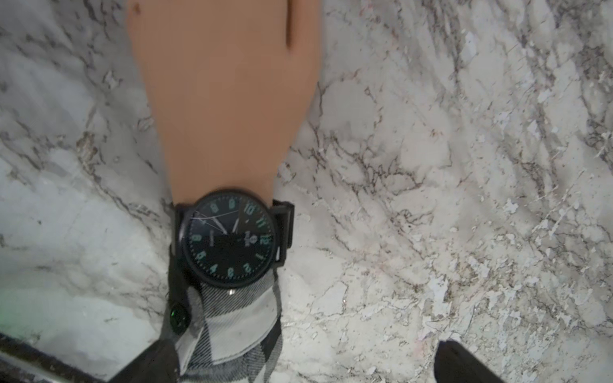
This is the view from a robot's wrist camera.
depth at the spot at 395,9 ... 17 centimeters
depth of the spot at 582,255 ... 28 centimeters
sensor-to-spot at 415,243 distance ... 21 centimeters
range to the spot at 509,191 ... 23 centimeters
estimated depth of the spot at 88,118 ... 13 centimeters
the spot at 574,175 z-depth ... 25 centimeters
distance the spot at 22,368 to the spot at 574,175 ... 43 centimeters
viewer distance to the spot at 22,368 ... 14 centimeters
